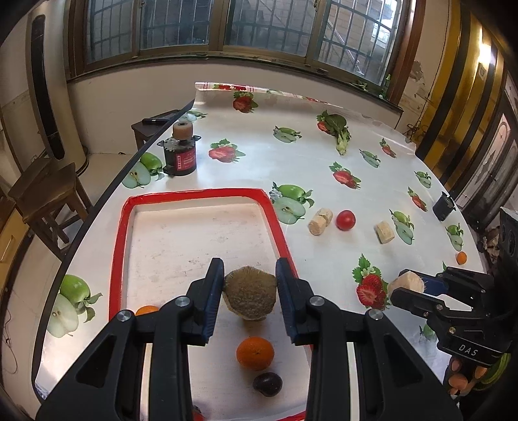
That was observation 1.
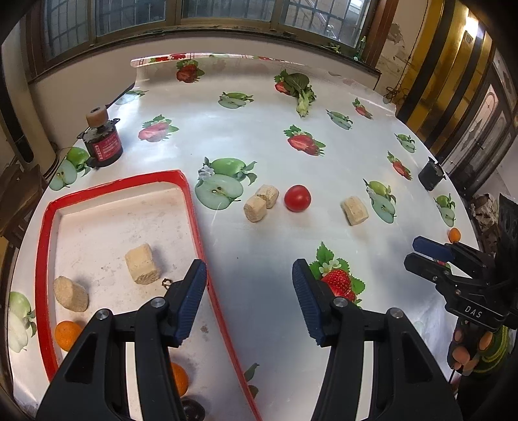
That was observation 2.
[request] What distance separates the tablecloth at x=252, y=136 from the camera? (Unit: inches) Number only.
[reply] 12.9
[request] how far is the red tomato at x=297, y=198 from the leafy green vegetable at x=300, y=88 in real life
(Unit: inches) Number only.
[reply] 14.5
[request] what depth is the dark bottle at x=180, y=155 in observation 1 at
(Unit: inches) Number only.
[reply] 12.2
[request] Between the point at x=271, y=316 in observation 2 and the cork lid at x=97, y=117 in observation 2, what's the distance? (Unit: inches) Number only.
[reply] 12.9
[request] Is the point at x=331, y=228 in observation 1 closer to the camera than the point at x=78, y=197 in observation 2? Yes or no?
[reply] no
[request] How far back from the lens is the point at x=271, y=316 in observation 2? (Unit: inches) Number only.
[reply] 6.9
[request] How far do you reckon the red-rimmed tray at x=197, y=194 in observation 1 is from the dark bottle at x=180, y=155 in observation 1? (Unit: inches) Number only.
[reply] 3.4
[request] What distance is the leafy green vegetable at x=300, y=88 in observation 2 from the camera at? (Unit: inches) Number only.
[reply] 16.9
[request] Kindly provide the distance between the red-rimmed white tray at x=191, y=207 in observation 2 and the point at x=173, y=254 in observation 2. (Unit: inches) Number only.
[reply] 2.1
